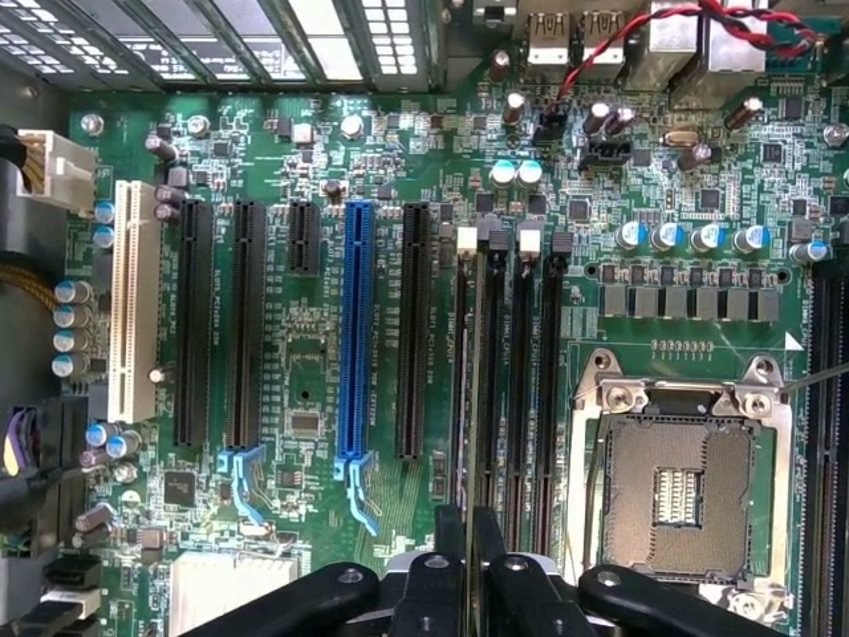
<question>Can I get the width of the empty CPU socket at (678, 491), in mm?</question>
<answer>The empty CPU socket at (678, 491): about 49 millimeters.</answer>
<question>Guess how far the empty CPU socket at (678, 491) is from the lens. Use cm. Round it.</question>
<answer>Approximately 18 centimeters.</answer>
